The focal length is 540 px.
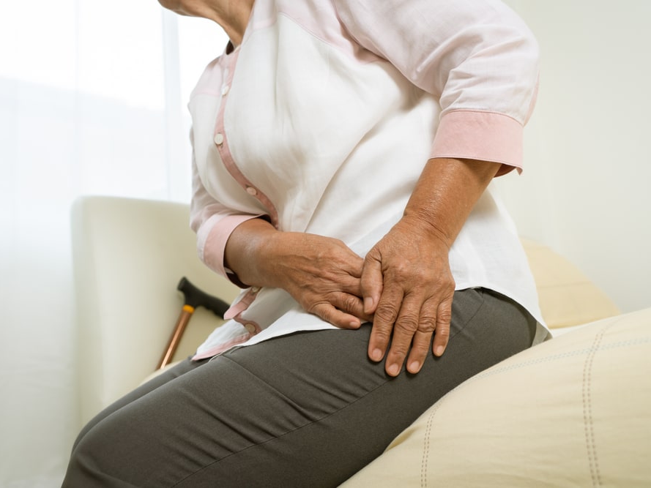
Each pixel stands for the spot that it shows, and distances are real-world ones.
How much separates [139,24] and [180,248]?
2.70 ft

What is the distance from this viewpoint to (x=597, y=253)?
2.24 meters

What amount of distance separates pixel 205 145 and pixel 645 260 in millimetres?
1809

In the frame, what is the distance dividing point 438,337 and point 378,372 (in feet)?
0.28

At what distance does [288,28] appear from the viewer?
0.87 meters

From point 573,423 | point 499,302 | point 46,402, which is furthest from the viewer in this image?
point 46,402

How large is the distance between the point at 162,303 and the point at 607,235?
1.74 metres

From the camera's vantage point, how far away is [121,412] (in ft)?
1.99

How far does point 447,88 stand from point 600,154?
5.58 ft

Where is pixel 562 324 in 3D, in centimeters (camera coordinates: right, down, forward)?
(77, 26, 175)

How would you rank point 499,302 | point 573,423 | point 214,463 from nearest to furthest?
point 573,423
point 214,463
point 499,302

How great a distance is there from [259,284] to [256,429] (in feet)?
1.16

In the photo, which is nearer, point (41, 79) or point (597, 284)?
point (41, 79)

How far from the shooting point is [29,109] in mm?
1713

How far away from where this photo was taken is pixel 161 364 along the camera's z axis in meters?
1.62

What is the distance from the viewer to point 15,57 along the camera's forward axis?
169cm

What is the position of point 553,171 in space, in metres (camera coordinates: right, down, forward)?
(1.00, -0.32, 2.37)

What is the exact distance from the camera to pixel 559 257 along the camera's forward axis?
2.01 m

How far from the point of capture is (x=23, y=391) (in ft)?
5.37

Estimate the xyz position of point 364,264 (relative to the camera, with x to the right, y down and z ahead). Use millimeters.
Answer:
(48, 26, 672)

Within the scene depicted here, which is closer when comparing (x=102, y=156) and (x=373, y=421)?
(x=373, y=421)

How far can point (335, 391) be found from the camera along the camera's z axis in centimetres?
59

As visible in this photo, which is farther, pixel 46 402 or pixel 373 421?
pixel 46 402
